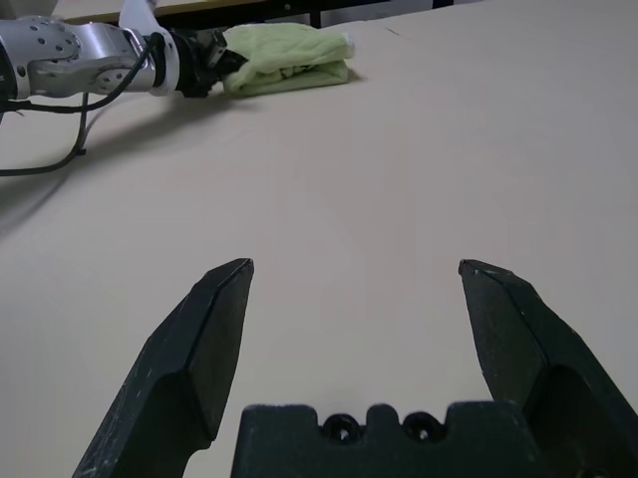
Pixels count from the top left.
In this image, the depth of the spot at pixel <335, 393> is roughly 19.2 cm.
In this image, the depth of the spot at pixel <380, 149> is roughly 36.8 cm.
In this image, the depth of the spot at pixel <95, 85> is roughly 37.8 cm.
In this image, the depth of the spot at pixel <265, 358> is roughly 20.7 cm.
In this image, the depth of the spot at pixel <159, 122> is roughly 42.5 cm.
